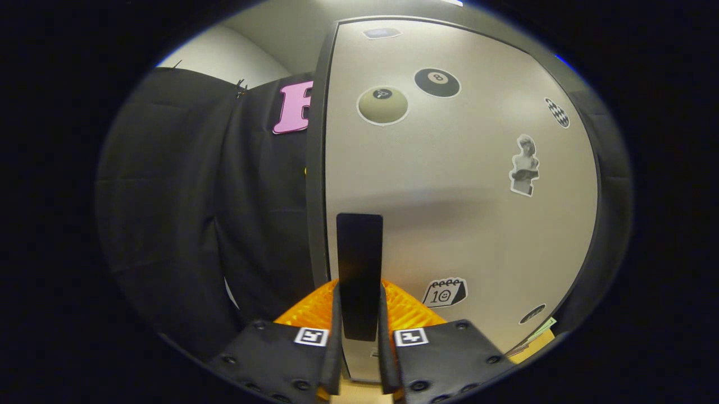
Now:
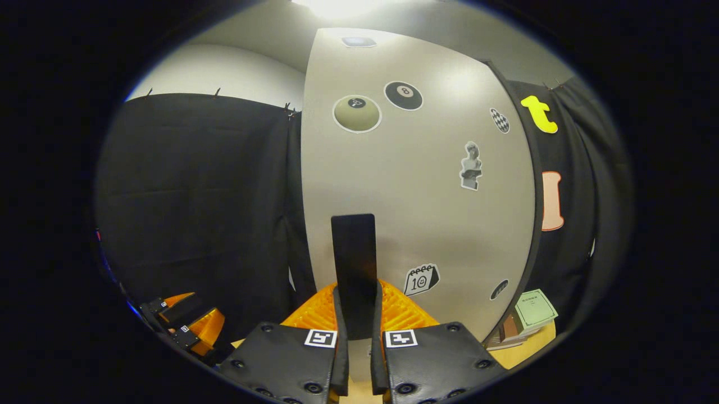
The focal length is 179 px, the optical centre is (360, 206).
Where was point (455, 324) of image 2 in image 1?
on the gripper
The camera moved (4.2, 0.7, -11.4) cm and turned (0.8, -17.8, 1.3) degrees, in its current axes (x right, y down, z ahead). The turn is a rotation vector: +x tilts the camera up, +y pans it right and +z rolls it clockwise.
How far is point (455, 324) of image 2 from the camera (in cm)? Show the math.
In image 1: it moves with the camera, so can't triangulate
Depth ≈ 6.2 cm
